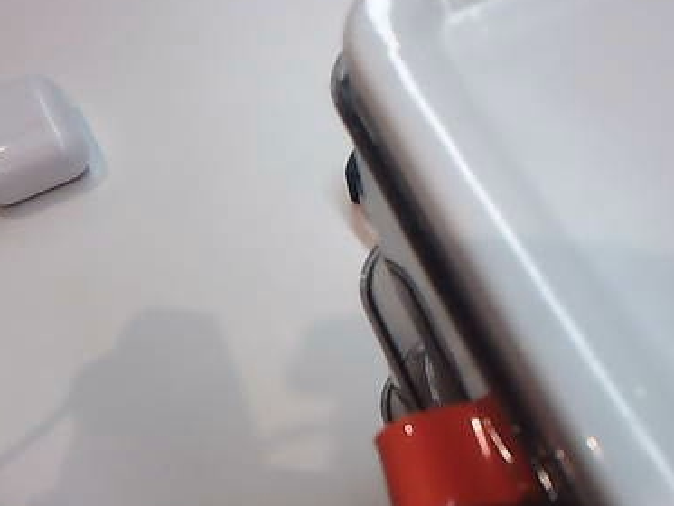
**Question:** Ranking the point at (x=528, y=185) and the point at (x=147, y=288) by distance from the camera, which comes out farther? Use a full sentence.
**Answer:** For the point at (x=528, y=185) versus the point at (x=147, y=288), the deeper object is the point at (x=147, y=288).

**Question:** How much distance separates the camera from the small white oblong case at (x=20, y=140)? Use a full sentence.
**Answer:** The estimated depth of the small white oblong case at (x=20, y=140) from the camera is 33.2 cm.

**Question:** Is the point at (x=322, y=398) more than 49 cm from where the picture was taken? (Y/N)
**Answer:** N

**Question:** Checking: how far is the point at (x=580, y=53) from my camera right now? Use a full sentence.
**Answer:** The distance between the lens and the point at (x=580, y=53) is 11.1 cm.

